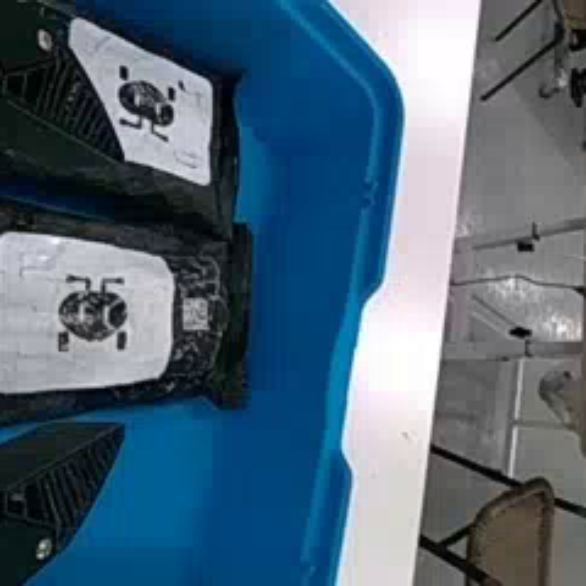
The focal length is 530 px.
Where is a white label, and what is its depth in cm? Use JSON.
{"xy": [81, 291], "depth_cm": 19.5}
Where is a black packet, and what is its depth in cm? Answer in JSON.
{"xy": [50, 323], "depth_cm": 18.6}
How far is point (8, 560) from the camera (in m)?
0.115
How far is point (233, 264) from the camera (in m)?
0.257
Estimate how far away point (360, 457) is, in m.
0.357
